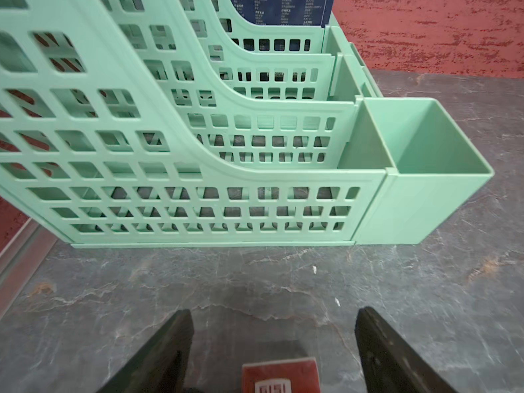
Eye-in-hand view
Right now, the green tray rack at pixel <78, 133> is 135 mm from the gripper tips.
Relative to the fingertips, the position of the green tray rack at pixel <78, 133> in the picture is higher.
